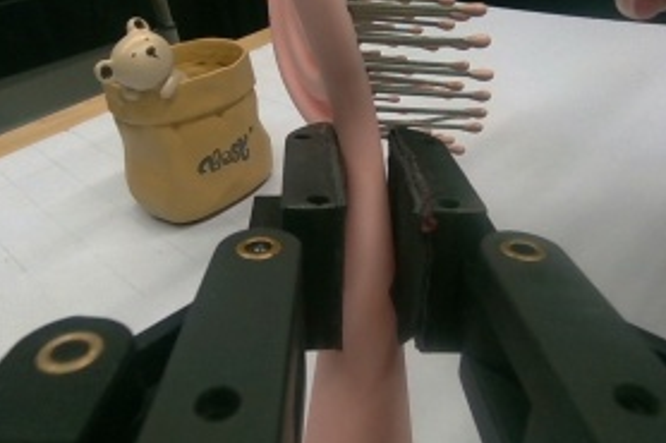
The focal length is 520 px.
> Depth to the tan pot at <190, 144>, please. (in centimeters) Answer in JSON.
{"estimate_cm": 26}
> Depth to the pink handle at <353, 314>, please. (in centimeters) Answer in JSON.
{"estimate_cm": 9}
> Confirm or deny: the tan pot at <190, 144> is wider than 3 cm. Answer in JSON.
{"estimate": true}
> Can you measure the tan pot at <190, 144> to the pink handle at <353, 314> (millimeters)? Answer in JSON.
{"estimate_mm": 192}
